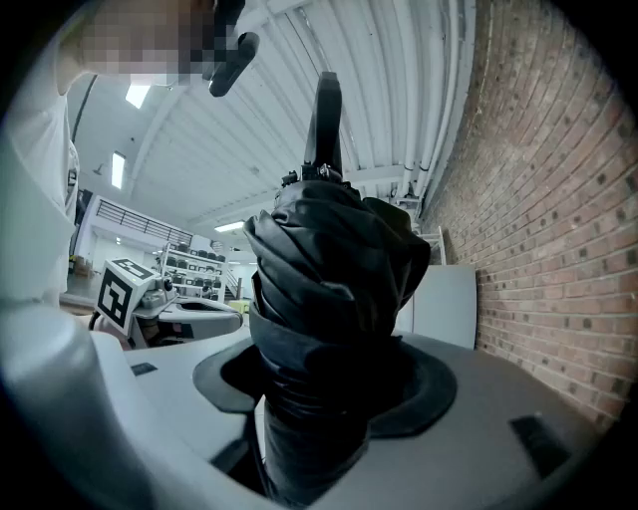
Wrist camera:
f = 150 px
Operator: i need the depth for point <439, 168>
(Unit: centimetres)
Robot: 129.3 cm
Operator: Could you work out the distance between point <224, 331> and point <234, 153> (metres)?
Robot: 2.300 m
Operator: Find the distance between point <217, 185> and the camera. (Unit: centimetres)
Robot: 222.6 cm
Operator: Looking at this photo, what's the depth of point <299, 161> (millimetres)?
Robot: 1834 mm
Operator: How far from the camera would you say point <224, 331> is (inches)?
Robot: 5.9 in
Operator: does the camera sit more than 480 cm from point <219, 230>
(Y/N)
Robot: N
